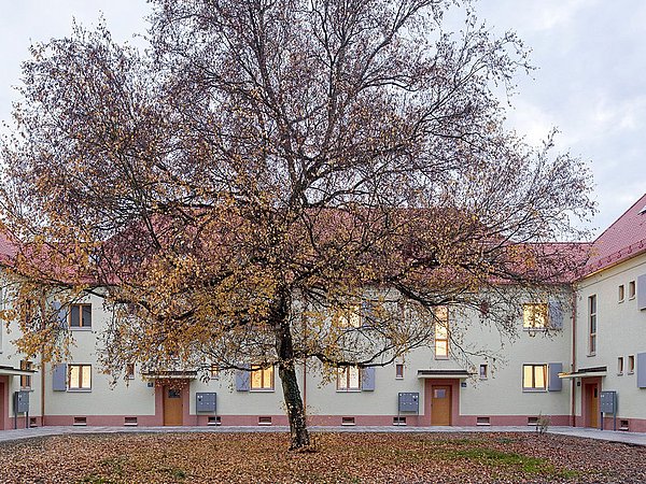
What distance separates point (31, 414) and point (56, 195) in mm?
18609

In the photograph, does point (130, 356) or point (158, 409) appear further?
point (158, 409)

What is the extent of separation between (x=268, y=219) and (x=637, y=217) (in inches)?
761

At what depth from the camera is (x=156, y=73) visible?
1576cm

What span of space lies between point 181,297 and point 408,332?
19.1ft

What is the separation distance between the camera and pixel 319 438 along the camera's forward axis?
2284 centimetres

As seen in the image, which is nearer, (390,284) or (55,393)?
(390,284)

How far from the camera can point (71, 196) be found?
14.5 metres

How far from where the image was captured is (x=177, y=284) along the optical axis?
43.3 ft

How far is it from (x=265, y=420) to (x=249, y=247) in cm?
1847

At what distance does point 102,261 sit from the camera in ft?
49.3

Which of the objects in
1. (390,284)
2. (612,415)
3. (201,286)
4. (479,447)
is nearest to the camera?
(201,286)

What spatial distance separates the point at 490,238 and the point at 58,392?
20.6 m

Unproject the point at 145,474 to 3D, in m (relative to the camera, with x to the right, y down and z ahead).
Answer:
(-3.11, 4.09, 14.94)

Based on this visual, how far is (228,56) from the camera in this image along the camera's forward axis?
1612 cm

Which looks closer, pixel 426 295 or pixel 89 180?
pixel 89 180

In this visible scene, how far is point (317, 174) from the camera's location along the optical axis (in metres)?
15.9

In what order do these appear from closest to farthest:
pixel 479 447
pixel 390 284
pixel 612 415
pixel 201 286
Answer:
pixel 201 286
pixel 390 284
pixel 479 447
pixel 612 415

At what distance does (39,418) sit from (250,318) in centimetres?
1834

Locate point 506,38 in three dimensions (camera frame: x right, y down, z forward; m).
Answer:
(3.57, -3.97, 16.55)

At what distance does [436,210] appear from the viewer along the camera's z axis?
15492 millimetres

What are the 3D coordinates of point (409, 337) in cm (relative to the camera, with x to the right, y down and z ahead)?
(184, 203, 1809)

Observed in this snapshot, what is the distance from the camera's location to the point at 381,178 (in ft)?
49.4
